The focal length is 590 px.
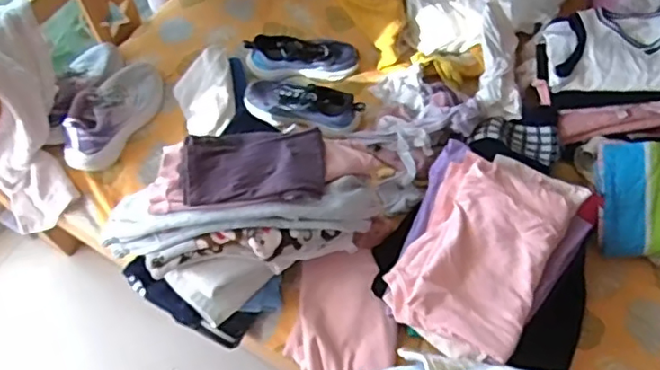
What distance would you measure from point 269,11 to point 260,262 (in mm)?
623

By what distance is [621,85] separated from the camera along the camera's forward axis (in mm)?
929

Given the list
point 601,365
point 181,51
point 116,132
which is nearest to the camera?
point 601,365

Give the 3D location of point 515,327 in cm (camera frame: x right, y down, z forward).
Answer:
(25.5, 19.6, 80.9)

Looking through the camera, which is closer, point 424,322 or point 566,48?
point 424,322

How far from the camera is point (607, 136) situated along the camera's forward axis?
1.005m

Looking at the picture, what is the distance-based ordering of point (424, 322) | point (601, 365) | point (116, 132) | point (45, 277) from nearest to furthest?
point (424, 322) < point (601, 365) < point (116, 132) < point (45, 277)

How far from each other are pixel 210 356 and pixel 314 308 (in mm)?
465

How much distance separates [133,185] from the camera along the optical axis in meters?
1.028

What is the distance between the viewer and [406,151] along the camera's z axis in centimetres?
102.1

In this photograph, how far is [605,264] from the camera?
953 mm

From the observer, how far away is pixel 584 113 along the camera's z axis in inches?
39.89

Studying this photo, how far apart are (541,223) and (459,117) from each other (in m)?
0.250

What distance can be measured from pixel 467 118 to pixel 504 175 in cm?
17.7

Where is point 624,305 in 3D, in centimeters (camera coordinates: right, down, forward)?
(46.5, 19.1, 92.9)

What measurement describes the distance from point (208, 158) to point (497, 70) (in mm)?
559

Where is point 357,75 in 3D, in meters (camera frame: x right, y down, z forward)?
(0.054, -0.217, 1.167)

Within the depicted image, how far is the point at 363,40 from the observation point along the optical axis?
1.209 metres

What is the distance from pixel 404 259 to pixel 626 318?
370 millimetres

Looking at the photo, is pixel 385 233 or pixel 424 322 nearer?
pixel 424 322

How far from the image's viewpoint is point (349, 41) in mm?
1213

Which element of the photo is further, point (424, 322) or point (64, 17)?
point (64, 17)

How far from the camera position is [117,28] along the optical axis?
1.206 metres
